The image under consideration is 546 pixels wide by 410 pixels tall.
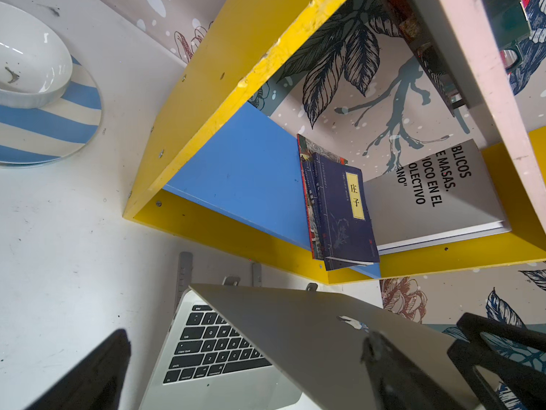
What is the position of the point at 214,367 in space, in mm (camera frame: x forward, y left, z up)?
(314, 77, -197)

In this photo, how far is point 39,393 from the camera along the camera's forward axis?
0.244 m

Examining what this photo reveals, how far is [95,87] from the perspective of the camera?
1.194 feet

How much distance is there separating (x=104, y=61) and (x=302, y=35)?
44.0cm

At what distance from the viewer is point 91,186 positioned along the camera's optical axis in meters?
0.334

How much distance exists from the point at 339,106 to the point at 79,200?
66.4 cm

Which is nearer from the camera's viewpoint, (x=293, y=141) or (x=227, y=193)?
(x=227, y=193)

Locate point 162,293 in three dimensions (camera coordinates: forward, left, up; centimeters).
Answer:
(36.2, 17.0, -12.7)

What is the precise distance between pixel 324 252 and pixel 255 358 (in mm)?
183

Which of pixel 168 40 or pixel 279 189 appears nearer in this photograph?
pixel 279 189

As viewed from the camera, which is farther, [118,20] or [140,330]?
[118,20]

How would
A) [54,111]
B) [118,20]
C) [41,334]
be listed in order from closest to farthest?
[41,334] → [54,111] → [118,20]

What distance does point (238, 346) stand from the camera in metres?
0.327

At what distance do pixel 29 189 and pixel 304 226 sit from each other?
391mm

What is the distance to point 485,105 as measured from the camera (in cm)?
17.8

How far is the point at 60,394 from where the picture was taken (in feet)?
0.195

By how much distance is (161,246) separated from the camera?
0.382m

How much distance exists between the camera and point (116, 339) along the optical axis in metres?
0.082

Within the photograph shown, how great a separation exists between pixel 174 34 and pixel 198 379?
2.006 feet

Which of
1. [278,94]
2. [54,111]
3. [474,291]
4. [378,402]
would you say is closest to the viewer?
[378,402]

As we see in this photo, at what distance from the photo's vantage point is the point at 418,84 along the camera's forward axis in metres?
0.663

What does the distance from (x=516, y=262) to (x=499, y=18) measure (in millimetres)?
338

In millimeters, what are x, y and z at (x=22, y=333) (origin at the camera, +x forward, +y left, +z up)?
(246, 278, -133)
